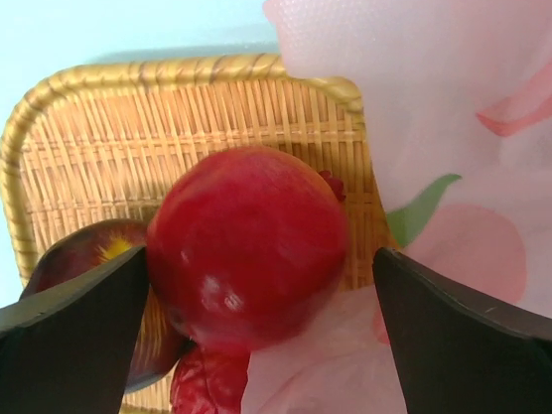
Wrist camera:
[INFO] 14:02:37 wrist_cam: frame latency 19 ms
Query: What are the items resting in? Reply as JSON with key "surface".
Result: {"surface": "woven tray"}
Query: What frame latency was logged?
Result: 19 ms
Query: What's the distance to the spot at (459, 118) from the camera position?
Result: 16 centimeters
Query: The spot at (459, 118) and the woven mat at (91, 148): distance?
Result: 17 centimeters
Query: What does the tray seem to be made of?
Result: Woven wicker or bamboo
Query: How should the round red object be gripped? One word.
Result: Gently
